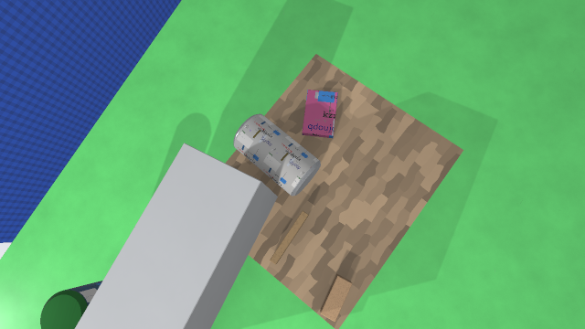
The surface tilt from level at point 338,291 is 0°.
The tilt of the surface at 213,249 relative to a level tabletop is 0°.
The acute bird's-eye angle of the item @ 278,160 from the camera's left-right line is 41°.
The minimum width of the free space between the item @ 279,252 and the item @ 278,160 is 1 inch.
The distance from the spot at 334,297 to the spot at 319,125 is 10 inches.
